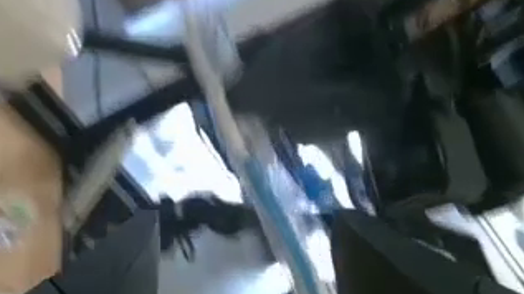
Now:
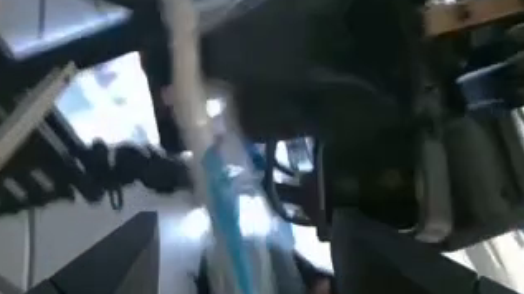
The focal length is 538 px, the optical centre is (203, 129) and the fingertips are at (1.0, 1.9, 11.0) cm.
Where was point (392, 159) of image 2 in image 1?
[418, 140]
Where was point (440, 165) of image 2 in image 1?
[464, 137]
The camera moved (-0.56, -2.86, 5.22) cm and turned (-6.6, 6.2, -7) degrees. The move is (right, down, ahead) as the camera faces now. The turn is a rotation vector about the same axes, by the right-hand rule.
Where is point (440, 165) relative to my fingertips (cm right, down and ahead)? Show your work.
Same point in image 1: (464, 137)
Lens distortion: small
Corrected for the turn = (464, 137) rotated by (6.6, -6.2, 7) degrees = (397, 103)
Disparity in y = 103 - 165 = -62 px
Pixels from centre = 103 - 129 = -26 px
Depth = (focal length * move down - pixels from centre * move ahead) / disparity = (538 * (-2.86) - (-26) * 5.22) / (-62) = (-1538.68 - (-135.72)) / (-62) = -1402.96 / (-62) = 22.6 cm
Right of the camera = (x - centre x) * depth / focal length = (440 - 203) * 22.6 / 538 = 10.0 cm
Down from the camera = (y - centre y) * depth / focal length = (165 - 129) * 22.6 / 538 = 1.5 cm
Offset = (right, down, depth) - fingertips = (10.0, 1.5, 22.6) - (1.0, 1.9, 11.0) = (9.0, -0.4, 11.6) cm
Between the fingers? no
